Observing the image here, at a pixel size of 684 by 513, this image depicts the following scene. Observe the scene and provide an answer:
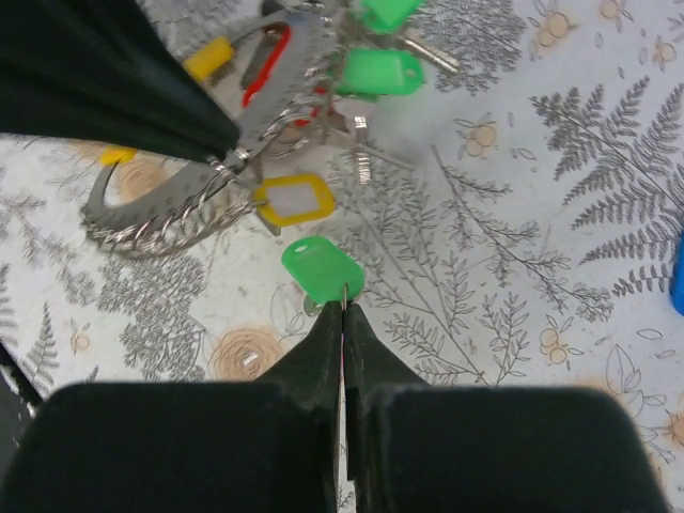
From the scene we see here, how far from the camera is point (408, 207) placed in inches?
8.08

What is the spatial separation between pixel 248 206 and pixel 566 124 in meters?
0.15

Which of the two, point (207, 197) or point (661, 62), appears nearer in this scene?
point (207, 197)

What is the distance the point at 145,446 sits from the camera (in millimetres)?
31

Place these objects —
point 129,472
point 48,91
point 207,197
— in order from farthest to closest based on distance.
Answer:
point 207,197 → point 48,91 → point 129,472

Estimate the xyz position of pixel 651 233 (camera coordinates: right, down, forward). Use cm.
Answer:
(14.8, -1.4, 20.1)

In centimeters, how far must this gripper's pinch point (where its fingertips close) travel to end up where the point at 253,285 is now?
7.9

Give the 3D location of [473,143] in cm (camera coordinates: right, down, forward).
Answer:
(6.2, -5.7, 20.1)

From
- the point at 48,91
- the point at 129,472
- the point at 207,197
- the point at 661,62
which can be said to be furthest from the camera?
the point at 661,62

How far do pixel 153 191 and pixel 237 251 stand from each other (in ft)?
0.23

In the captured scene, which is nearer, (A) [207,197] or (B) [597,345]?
(A) [207,197]

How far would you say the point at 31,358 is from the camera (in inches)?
8.77

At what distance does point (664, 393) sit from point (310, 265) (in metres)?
0.19

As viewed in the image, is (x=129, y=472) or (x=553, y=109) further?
(x=553, y=109)

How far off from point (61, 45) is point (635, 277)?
0.780 feet

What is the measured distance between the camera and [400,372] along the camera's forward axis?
86 millimetres

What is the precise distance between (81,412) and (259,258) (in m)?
0.18

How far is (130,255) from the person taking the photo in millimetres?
142

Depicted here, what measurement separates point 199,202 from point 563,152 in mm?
168

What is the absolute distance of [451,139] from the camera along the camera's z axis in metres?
0.20

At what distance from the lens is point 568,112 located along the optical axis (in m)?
0.20

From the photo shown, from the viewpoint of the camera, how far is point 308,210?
179mm

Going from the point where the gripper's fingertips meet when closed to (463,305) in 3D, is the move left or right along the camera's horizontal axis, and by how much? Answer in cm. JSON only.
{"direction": "right", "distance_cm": 5.9}

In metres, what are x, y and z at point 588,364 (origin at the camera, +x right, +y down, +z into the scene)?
(0.122, 0.052, 0.209)

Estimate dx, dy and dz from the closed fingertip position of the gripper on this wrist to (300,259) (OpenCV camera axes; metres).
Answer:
(-0.017, -0.019, 0.020)

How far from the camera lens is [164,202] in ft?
0.46

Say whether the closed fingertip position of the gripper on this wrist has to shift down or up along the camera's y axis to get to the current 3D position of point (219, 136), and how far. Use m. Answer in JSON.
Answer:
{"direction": "up", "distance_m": 0.054}
